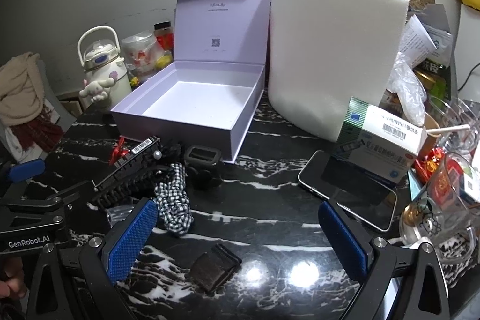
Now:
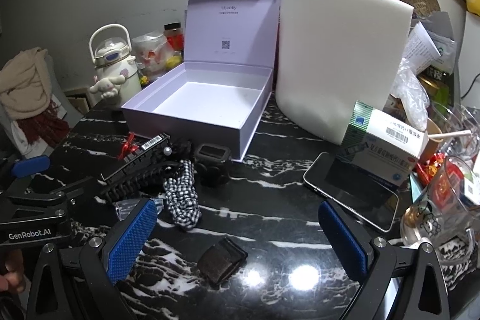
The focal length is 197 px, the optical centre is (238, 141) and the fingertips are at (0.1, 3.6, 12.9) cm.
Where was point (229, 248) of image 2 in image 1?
[221, 255]
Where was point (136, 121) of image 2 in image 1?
[125, 124]
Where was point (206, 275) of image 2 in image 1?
[200, 283]
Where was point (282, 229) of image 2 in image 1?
[276, 232]
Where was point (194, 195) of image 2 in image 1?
[185, 200]
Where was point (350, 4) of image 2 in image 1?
out of view
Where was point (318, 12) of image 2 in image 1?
[309, 7]
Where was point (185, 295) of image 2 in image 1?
[180, 302]
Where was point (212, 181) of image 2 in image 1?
[204, 184]
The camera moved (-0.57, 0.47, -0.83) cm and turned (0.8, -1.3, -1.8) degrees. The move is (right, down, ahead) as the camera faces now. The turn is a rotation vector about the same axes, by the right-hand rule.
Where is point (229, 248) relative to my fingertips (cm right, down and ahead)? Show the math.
In image 1: (221, 255)
Lens distortion: too large to triangulate
Estimated depth: about 15.4 cm
Right of the camera: about -0.8 cm
Down from the camera: about 9.3 cm
From the fingertips = (right, down, depth) - fingertips = (-0.8, 9.3, 15.4) - (0.1, 3.6, 12.9) = (-0.9, 5.7, 2.5) cm
If I closed now, would that point be between the fingertips? no
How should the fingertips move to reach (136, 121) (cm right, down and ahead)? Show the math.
In image 1: (125, 124)
Lens distortion: too large to triangulate
Estimated depth: about 30.6 cm
Right of the camera: about -17.6 cm
Down from the camera: about -3.5 cm
From the fingertips = (right, down, depth) - fingertips = (-17.6, -3.5, 30.6) - (0.1, 3.6, 12.9) = (-17.7, -7.1, 17.7) cm
If I closed now, would that point be between the fingertips? no
